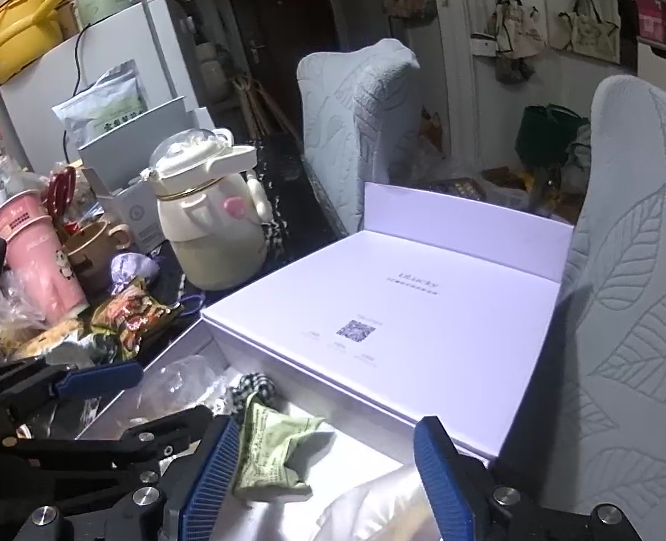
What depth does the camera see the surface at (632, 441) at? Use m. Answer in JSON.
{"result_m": 0.231}
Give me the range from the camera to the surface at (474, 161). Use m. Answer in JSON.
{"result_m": 1.808}
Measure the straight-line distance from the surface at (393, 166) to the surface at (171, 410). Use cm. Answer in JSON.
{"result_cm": 31.6}
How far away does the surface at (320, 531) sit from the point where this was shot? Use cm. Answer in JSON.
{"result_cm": 16.2}
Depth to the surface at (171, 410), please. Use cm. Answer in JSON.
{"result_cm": 25.2}
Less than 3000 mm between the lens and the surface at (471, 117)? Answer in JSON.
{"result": true}
